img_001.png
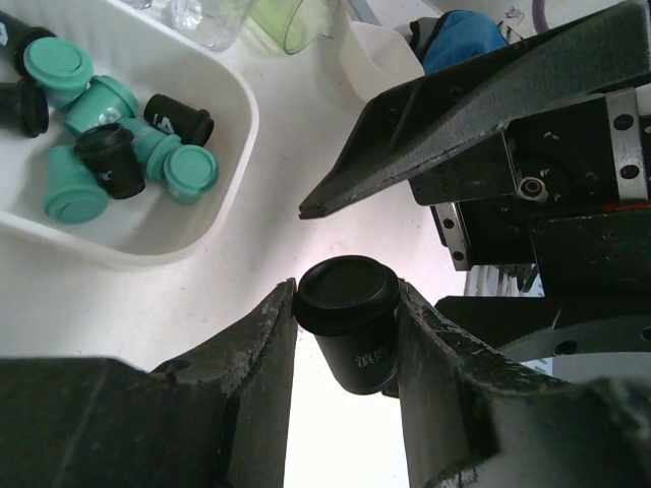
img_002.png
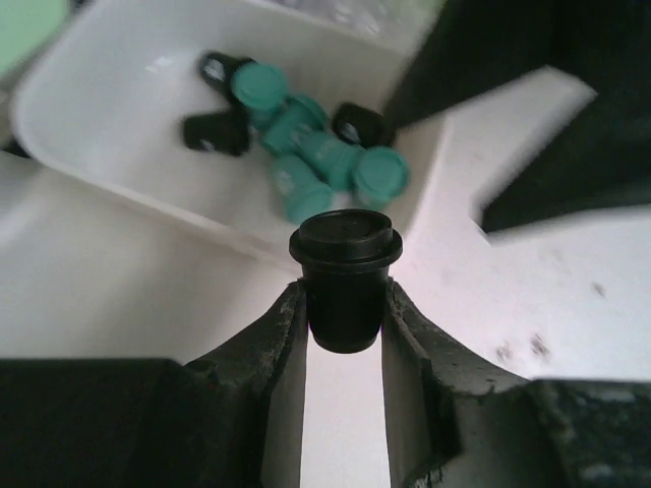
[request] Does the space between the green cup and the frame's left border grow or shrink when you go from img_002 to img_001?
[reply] Shrink.
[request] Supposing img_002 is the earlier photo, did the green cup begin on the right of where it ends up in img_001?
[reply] Yes.
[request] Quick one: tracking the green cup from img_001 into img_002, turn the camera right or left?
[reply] Right.
